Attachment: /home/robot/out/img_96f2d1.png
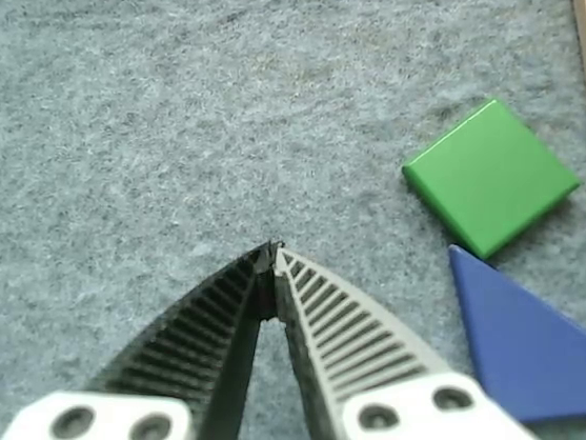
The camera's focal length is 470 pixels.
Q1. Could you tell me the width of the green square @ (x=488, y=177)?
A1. 3.6 cm.

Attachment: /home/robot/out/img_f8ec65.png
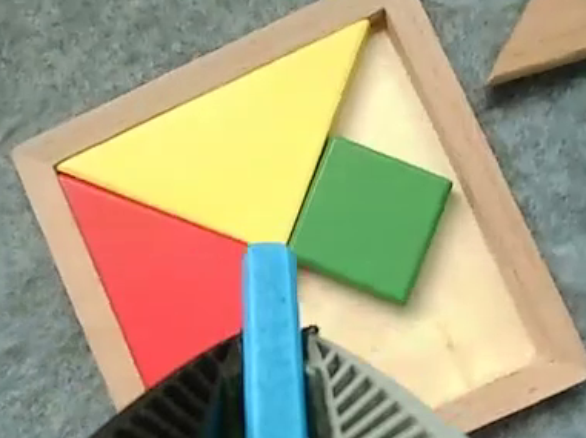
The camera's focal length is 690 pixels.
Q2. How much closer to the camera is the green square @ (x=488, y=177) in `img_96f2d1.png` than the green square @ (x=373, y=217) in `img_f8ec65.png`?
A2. 5.1 cm.

